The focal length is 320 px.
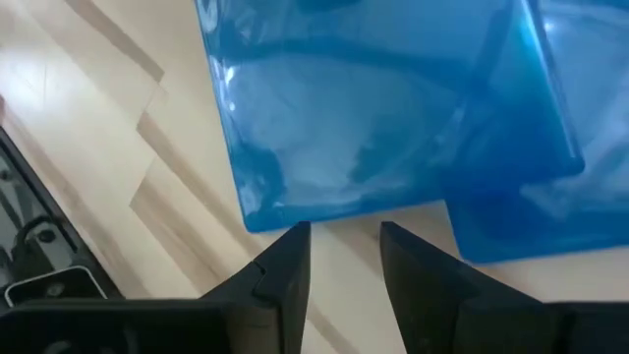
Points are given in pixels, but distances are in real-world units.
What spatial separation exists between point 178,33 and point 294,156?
0.113 metres

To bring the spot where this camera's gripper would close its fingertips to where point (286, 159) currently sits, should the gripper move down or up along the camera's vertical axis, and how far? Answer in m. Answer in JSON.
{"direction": "up", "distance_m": 0.028}

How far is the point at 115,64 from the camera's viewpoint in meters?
0.212

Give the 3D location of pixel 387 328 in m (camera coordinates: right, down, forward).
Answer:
(0.033, 0.068, 0.145)

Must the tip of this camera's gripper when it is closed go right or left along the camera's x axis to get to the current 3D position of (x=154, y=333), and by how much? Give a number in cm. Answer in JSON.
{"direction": "left", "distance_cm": 2.8}

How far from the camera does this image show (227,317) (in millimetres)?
34

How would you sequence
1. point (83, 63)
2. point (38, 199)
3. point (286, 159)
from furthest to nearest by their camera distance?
point (38, 199) > point (83, 63) > point (286, 159)

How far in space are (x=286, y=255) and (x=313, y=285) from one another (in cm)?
9.0

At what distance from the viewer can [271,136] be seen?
0.152m

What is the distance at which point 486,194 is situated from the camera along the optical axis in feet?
0.392

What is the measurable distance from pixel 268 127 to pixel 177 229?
94 millimetres

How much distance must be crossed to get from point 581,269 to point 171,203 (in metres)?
0.204

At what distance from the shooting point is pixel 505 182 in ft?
0.380

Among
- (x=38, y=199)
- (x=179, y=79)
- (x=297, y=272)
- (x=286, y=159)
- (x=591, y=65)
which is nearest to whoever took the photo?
(x=297, y=272)

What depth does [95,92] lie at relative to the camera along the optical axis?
8.73 inches

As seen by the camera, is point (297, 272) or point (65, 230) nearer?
point (297, 272)

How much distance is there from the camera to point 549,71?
109 millimetres

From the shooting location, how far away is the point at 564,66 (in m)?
0.108

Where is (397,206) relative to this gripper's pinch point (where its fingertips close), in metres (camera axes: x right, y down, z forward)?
(0.023, -0.007, 0.022)

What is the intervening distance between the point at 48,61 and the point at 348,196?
0.860 ft

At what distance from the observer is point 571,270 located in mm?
117

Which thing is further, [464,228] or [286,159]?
[286,159]

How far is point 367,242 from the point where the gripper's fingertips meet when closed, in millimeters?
42

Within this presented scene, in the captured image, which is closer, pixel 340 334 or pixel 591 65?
pixel 591 65

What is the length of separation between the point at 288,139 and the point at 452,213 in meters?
0.078

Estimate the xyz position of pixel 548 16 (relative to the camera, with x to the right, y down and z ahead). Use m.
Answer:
(0.081, -0.057, 0.109)

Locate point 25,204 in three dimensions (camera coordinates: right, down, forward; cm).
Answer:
(-23.3, 1.9, 25.3)
